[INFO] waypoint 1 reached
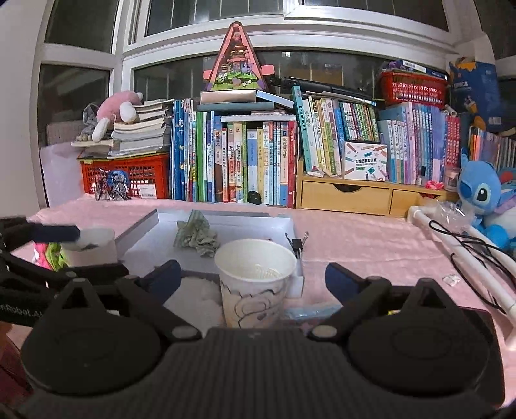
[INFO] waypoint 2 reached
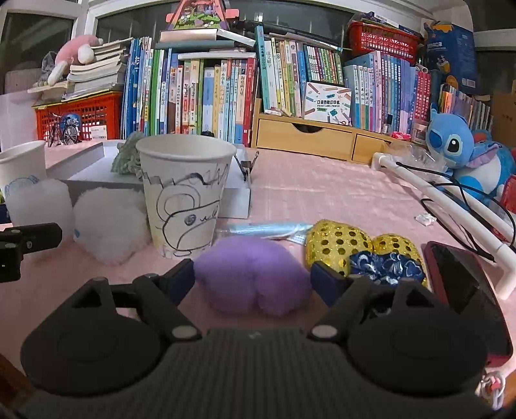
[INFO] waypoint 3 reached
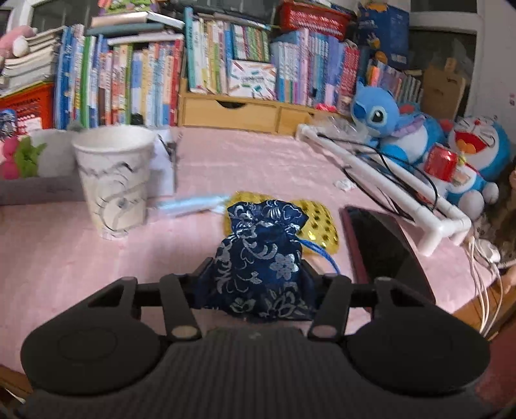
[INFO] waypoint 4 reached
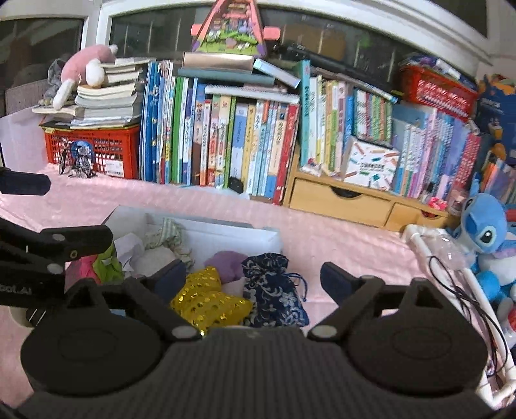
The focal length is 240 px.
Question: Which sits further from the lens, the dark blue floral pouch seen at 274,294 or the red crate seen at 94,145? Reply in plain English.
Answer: The red crate is farther.

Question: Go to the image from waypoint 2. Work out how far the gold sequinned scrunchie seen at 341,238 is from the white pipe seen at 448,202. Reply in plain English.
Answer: Close to 23.9 cm.

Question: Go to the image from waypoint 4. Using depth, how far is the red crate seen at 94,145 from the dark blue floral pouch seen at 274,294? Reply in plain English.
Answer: approx 56.6 cm

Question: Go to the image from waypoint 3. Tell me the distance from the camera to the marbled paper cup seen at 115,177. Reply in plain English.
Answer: Maybe 16.0 cm.

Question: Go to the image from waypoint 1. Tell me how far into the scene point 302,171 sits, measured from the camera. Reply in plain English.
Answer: It's roughly 60.2 cm from the lens.

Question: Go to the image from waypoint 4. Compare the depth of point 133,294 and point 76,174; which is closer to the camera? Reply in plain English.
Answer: Point 133,294, it seems.

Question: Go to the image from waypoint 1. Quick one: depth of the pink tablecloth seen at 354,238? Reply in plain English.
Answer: About 44.5 cm.

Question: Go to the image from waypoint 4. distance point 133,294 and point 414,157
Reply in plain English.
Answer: It comes to 57.0 cm.

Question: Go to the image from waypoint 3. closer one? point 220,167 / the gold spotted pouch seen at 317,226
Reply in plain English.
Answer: Pretty sure it's the gold spotted pouch seen at 317,226.

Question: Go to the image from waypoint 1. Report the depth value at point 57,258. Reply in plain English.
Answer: Maybe 28.8 cm.

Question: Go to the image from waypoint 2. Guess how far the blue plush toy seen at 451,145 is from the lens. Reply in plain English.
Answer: It's roughly 38.2 cm from the lens.

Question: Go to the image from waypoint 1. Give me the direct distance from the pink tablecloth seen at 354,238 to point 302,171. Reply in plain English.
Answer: Looks like 23.2 cm.

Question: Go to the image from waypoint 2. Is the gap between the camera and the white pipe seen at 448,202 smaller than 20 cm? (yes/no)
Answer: No.

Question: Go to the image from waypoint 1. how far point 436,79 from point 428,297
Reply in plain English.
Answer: Looks like 71.5 cm.

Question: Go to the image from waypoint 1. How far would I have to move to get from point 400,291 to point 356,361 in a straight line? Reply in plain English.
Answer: They're about 4.7 cm apart.

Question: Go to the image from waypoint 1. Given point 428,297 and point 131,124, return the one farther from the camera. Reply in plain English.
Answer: point 131,124

